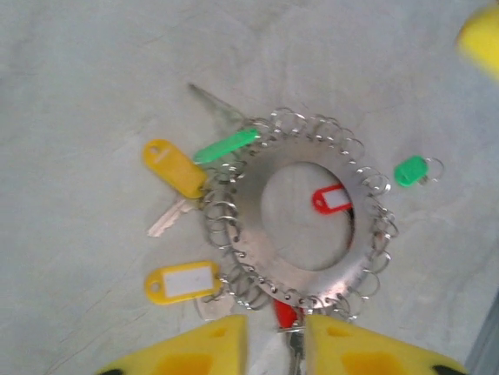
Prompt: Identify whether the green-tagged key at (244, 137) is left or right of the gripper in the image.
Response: left

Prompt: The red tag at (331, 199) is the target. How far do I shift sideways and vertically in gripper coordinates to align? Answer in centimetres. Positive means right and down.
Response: 4.8, 5.0

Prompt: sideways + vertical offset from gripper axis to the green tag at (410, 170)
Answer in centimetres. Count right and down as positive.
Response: 13.7, 4.8

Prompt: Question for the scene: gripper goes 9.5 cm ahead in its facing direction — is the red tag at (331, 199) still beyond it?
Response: yes

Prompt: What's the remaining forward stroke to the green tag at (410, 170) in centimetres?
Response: 25.0

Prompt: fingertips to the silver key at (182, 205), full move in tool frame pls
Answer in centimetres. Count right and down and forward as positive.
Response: -6.0, 2.8, 13.4

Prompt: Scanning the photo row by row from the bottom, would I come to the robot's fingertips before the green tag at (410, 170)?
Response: yes

